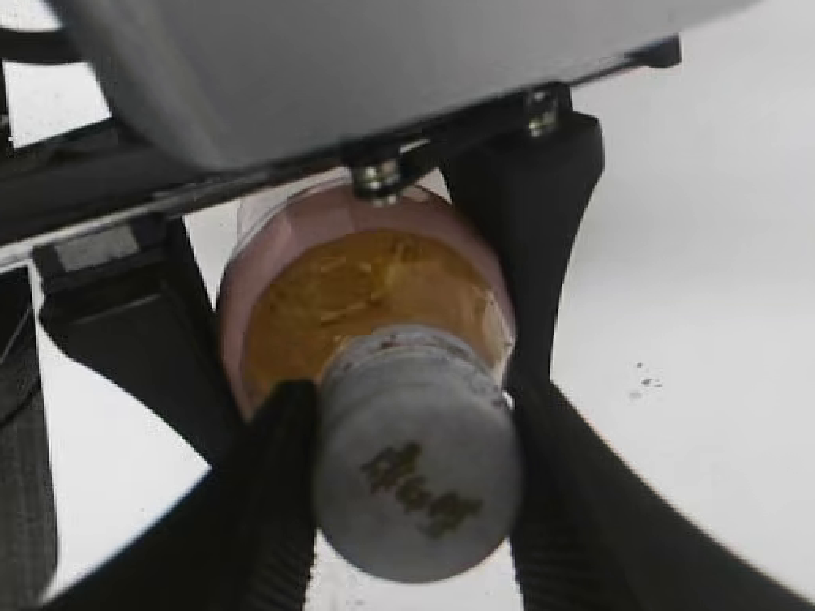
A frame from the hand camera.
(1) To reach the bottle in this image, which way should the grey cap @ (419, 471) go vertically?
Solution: up
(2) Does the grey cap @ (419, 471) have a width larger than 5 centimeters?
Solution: no
